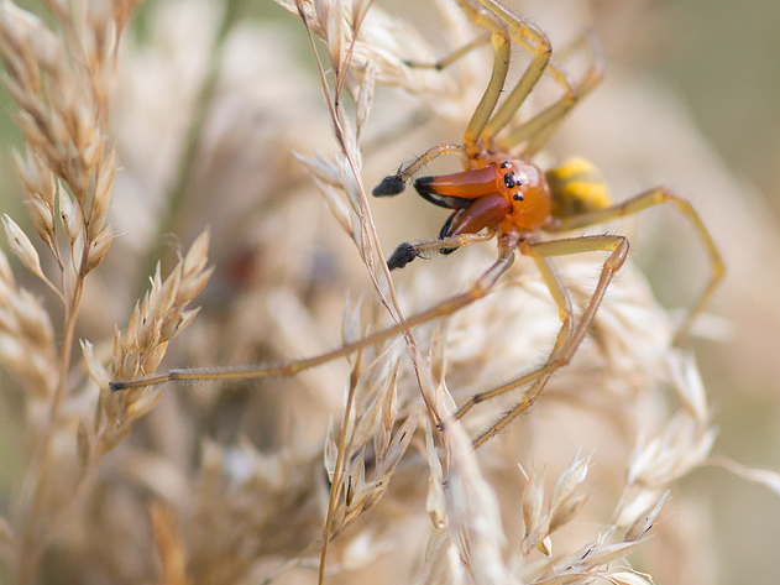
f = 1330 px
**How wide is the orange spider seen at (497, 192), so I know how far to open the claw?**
0.024 meters.

